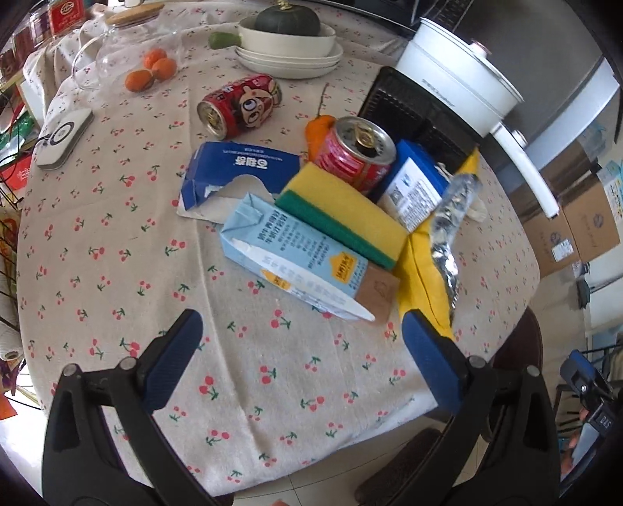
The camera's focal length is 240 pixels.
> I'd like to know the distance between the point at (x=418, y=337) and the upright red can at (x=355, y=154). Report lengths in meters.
0.111
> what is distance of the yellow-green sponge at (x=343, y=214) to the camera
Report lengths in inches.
5.6
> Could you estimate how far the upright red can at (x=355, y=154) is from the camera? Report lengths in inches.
5.6
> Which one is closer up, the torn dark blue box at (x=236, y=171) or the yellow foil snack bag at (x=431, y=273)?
yellow foil snack bag
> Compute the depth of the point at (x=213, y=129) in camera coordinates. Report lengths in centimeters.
22.2
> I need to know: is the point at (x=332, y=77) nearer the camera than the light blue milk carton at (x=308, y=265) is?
No.
